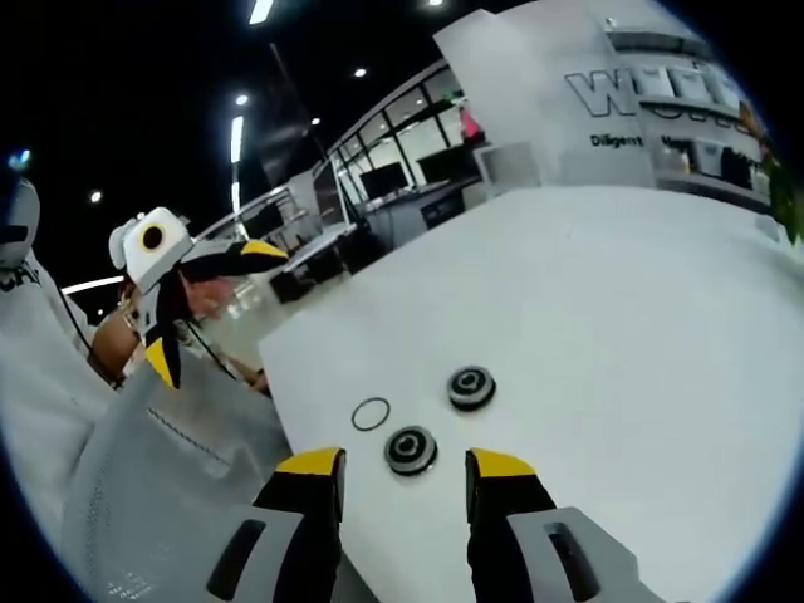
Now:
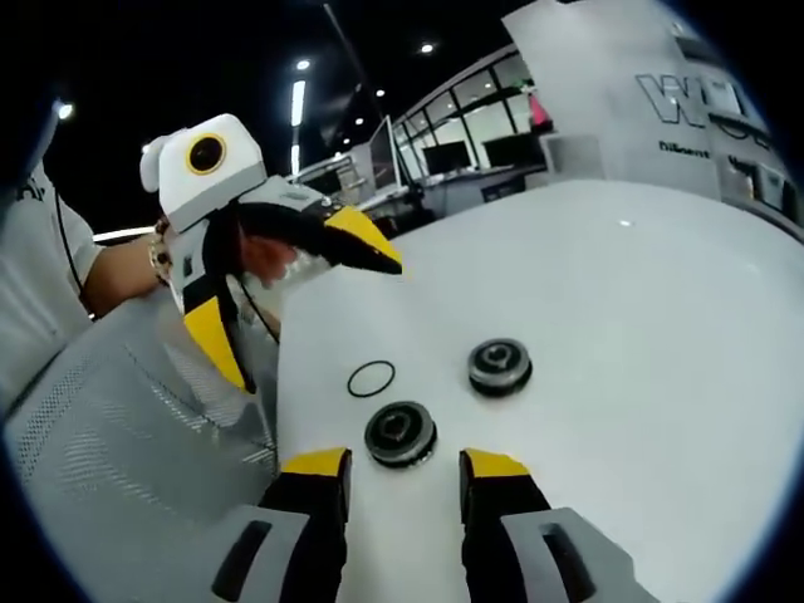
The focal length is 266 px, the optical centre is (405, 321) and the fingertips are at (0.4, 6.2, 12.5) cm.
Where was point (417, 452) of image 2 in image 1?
[427, 461]
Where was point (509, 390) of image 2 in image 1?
[481, 404]
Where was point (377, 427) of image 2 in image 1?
[393, 448]
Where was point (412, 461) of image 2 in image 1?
[424, 469]
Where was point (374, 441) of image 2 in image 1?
[393, 457]
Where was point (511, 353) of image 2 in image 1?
[479, 377]
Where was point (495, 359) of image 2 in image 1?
[467, 384]
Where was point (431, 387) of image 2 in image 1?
[421, 411]
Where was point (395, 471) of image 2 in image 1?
[411, 479]
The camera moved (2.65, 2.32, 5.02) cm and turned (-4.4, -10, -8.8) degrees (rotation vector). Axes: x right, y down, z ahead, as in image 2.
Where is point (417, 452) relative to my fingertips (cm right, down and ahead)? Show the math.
In image 1: (427, 461)
Lens distortion: small
Corrected for the turn = (427, 461) rotated by (4.4, 10, 8.8) degrees = (453, 444)
Parallax in x = 453 - 417 = 36 px
Pixels from centre = 453 - 405 = 48 px
Depth = (focal length * move right - pixels from centre * move ahead) / parallax = (266 * 2.65 - 48 * 5.02) / 36 = (704.9 - 240.96) / 36 = 463.94 / 36 = 12.9 cm
Right of the camera ≈ 0.6 cm
Down from the camera ≈ 6.9 cm
From the fingertips = (right, down, depth) - fingertips = (0.6, 6.9, 12.9) - (0.4, 6.2, 12.5) = (0.2, 0.7, 0.4) cm
Between the fingers? yes
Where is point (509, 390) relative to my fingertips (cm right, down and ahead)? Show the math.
In image 1: (481, 404)
Lens distortion: too large to triangulate
Depth by eye ≈ 15.2 cm
Right of the camera ≈ 6.5 cm
Down from the camera ≈ 4.2 cm
From the fingertips = (right, down, depth) - fingertips = (6.5, 4.2, 15.2) - (0.4, 6.2, 12.5) = (6.1, -2.0, 2.7) cm
Between the fingers? no
